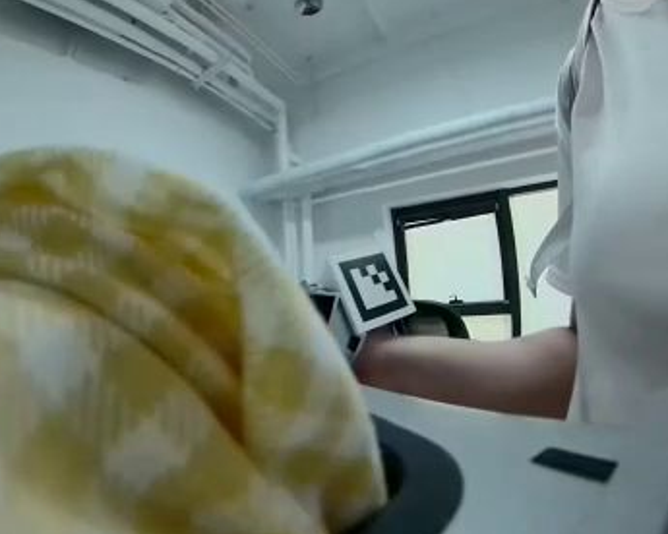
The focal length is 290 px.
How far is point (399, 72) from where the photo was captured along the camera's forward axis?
2254 millimetres

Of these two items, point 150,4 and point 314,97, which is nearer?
point 150,4

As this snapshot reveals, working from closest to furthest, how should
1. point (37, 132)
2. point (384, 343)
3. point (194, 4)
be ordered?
point (384, 343), point (37, 132), point (194, 4)

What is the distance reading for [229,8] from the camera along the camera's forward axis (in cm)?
162.5

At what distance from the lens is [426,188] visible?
2374 mm

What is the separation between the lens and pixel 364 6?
1984mm

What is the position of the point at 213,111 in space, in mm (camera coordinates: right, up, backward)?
(-1046, 1444, -2297)

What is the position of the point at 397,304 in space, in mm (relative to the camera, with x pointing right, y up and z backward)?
(58, -34, -275)

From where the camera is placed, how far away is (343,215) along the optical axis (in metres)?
2.595

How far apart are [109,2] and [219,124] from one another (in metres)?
1.450

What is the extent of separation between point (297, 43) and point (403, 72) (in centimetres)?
103.1

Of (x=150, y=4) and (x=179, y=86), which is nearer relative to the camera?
(x=150, y=4)

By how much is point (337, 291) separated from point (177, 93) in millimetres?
2527

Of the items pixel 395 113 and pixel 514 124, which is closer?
pixel 514 124

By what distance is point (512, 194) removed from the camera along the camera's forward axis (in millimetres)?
2230

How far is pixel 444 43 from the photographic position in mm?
2083

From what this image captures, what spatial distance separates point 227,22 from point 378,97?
1.379 metres

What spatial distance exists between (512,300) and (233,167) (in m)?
2.577

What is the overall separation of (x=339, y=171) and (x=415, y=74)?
1.085 meters

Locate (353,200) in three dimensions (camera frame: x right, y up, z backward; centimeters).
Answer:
(18.0, 57.9, -257.0)

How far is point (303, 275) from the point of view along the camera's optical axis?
2.556 meters

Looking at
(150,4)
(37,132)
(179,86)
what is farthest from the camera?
(179,86)

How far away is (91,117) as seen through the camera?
1259mm
